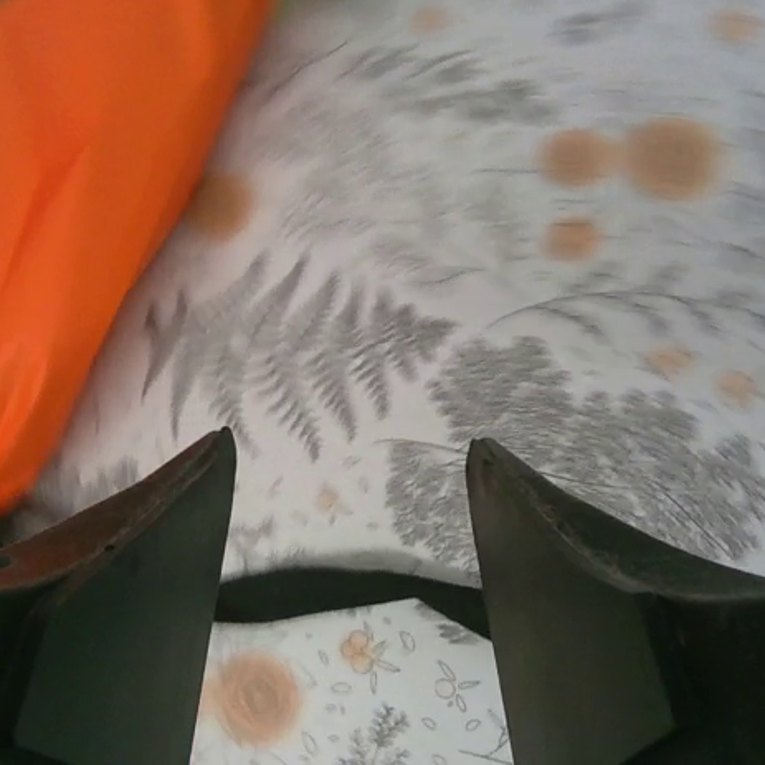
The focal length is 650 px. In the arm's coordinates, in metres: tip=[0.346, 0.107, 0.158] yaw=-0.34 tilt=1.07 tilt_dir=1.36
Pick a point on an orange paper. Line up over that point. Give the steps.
Orange paper: pixel (25, 171)
Going straight down, the gripper lands at: (430, 470)
Offset right in the image ≈ -0.184 m
Offset up in the image ≈ 0.140 m
Image right, in the arm's axes = (cos(yaw), sin(yaw)) = (cos(-0.34), sin(-0.34)) = (0.943, -0.333)
Image up, in the arm's axes = (-sin(yaw), cos(yaw)) = (0.333, 0.943)
Move = offset right * image right + offset up * image up = -0.184 * (0.943, -0.333) + 0.140 * (0.333, 0.943) = (-0.127, 0.193) m
New position = tip + move = (0.346, 0.107) + (-0.127, 0.193) = (0.219, 0.300) m
Distance to move = sqrt((-0.127)^2 + 0.193^2) = 0.231 m
Already lined up (within 0.02 m)? 0.231 >= 0.02, so no
